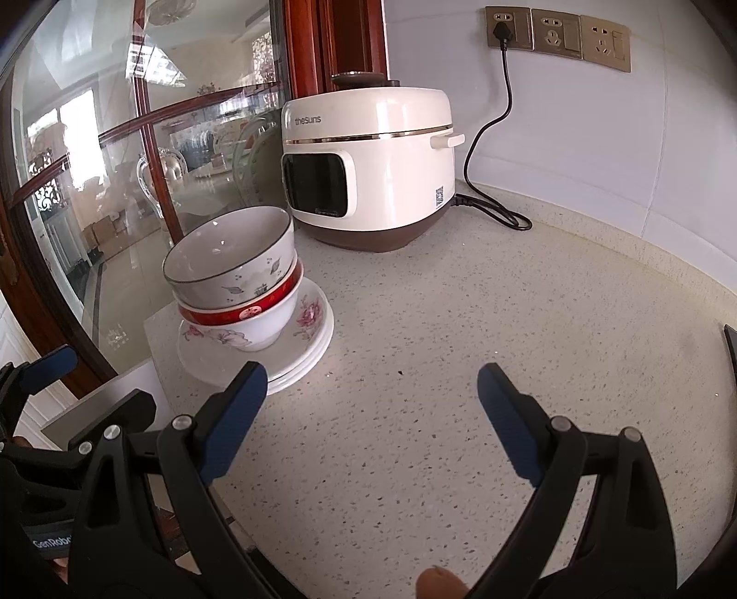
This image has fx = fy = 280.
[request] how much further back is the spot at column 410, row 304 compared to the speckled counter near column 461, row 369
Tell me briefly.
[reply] Just about 6.7 cm.
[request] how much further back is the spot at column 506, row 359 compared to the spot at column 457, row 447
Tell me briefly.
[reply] Just about 5.2 cm.
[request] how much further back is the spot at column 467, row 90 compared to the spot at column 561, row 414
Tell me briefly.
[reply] Just about 21.8 cm.
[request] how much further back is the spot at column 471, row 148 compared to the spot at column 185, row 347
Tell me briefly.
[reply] Just about 20.8 cm.
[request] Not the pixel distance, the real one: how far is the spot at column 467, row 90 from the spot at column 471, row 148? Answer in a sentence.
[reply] That's roughly 10.9 cm.
